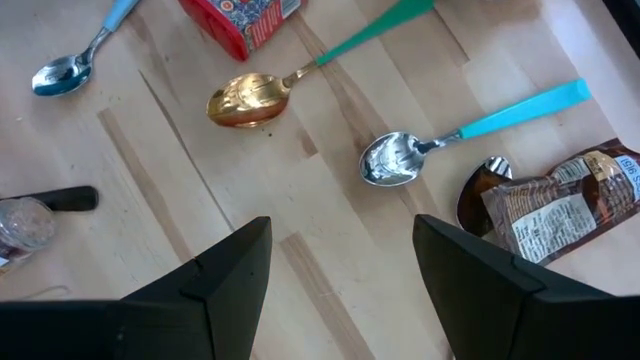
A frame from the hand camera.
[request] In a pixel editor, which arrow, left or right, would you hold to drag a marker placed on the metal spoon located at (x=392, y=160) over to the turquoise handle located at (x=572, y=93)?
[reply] right
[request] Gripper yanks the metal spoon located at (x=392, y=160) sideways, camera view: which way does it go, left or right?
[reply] left
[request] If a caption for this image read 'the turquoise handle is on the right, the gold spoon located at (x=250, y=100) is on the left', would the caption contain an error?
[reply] no
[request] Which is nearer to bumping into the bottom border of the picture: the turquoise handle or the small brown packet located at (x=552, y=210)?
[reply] the small brown packet
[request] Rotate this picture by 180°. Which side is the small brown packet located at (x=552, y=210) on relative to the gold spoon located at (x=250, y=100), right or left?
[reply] left
